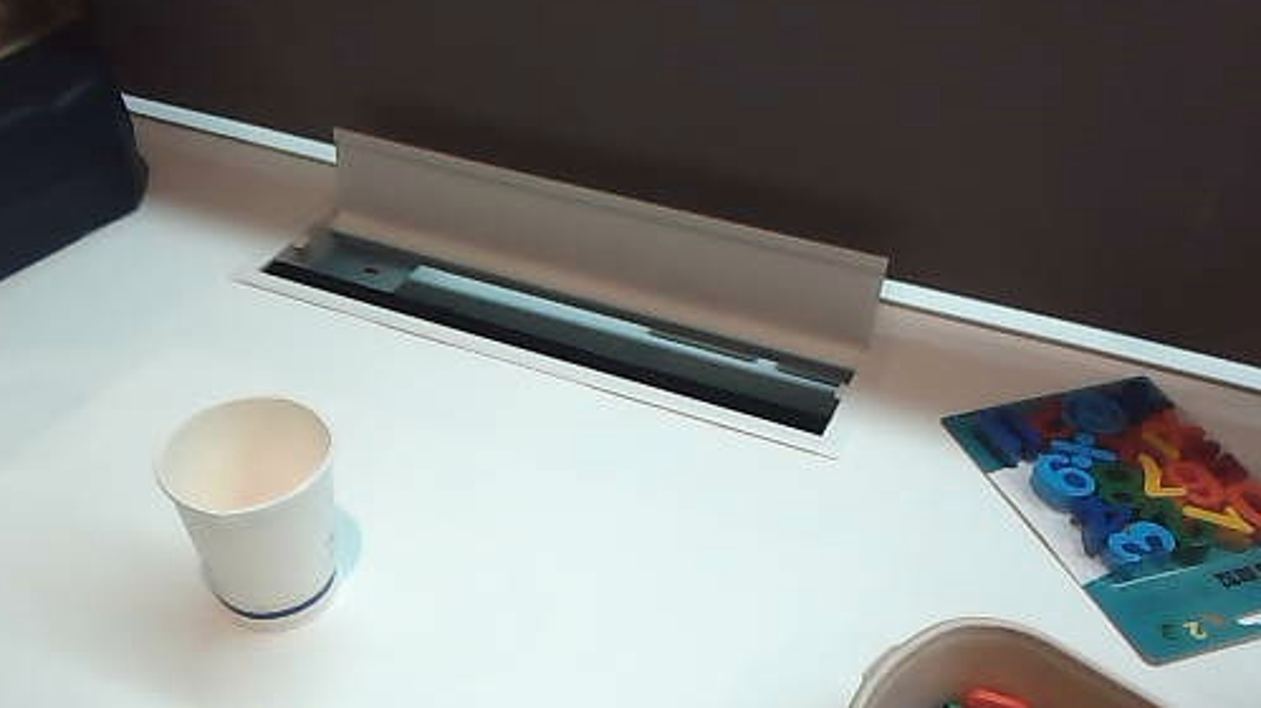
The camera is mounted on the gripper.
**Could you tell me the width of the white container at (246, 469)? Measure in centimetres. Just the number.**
6.5

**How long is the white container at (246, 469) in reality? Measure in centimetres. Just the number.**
9.7

